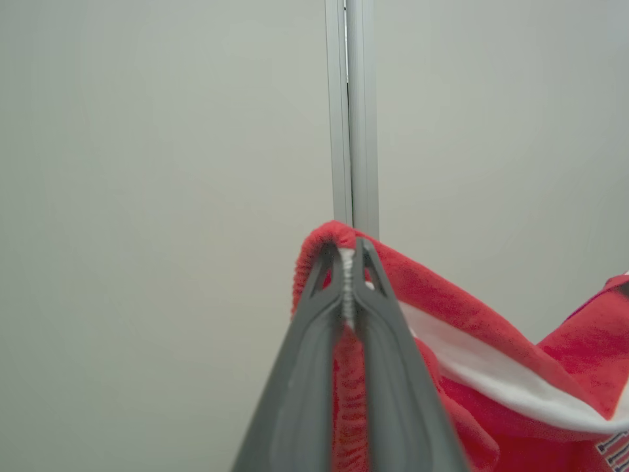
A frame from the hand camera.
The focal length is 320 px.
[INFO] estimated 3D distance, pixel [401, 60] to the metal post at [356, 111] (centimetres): 11
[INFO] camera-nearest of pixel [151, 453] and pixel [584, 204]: pixel [151, 453]
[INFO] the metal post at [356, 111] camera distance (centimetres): 43
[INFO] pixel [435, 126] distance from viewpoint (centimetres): 46
